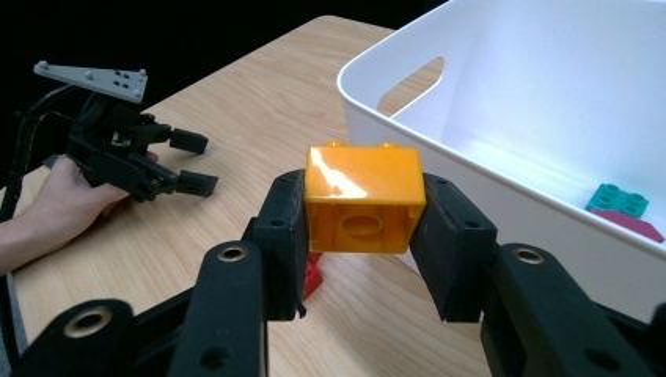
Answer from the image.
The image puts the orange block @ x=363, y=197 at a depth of 9 centimeters.
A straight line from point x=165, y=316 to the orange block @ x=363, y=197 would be 5 centimeters long.
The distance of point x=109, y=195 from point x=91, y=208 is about 2 centimeters.
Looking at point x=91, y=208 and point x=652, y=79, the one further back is point x=91, y=208.
